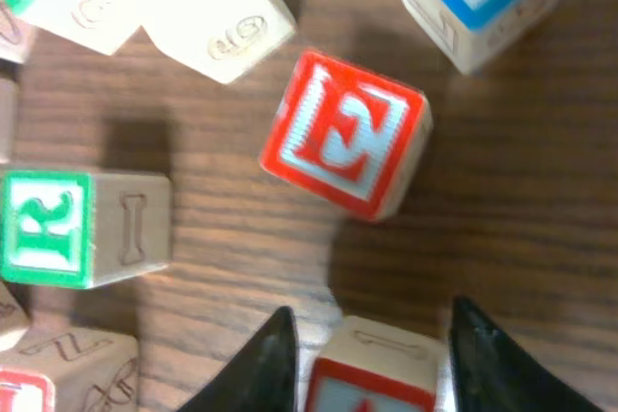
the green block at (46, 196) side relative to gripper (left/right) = left
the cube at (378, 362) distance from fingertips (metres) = 0.008
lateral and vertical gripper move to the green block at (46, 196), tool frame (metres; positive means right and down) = -0.083, -0.028
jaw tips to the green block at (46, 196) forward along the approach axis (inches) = 0.8
